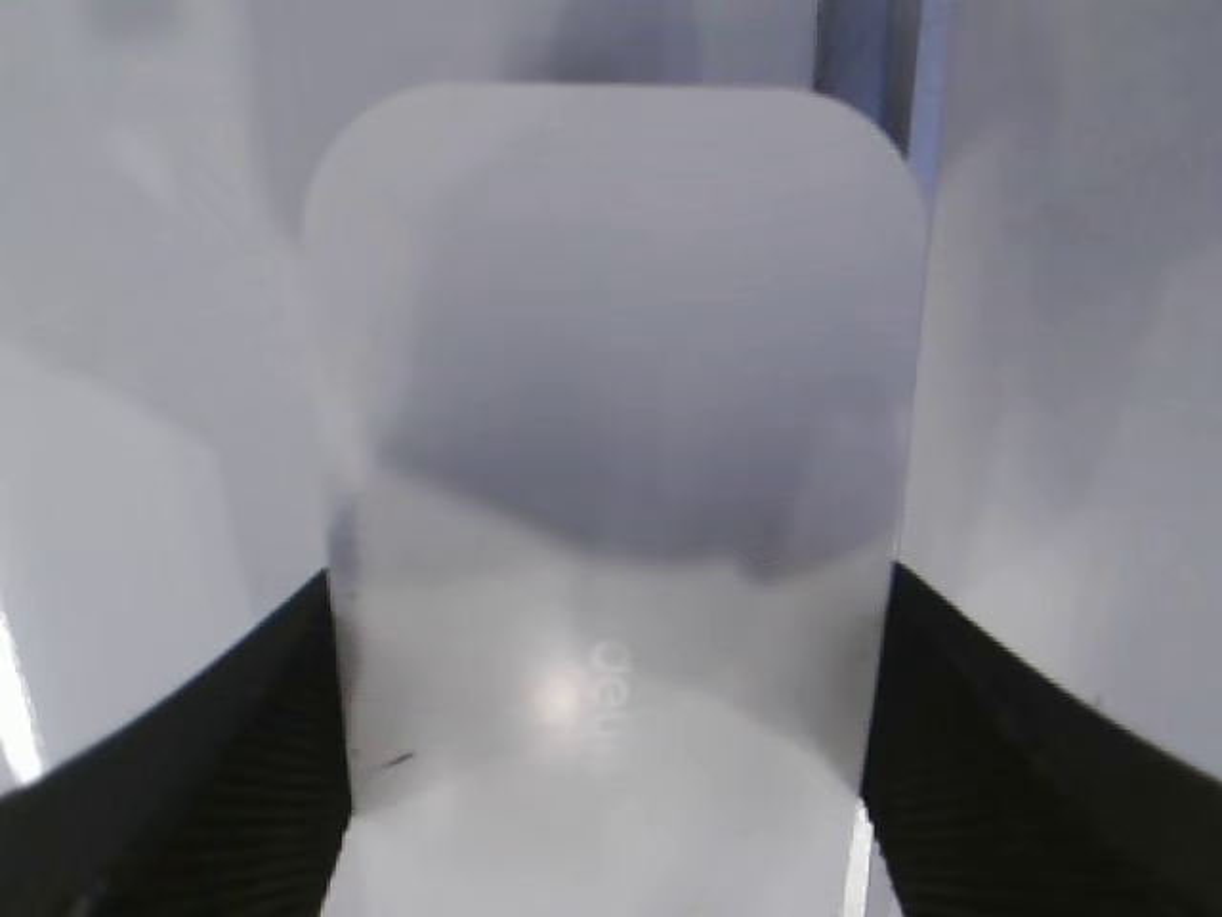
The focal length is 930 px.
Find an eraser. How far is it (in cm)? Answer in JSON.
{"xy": [611, 438], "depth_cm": 9.6}
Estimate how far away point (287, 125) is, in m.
0.135
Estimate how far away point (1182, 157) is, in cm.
15.1
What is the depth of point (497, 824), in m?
0.111
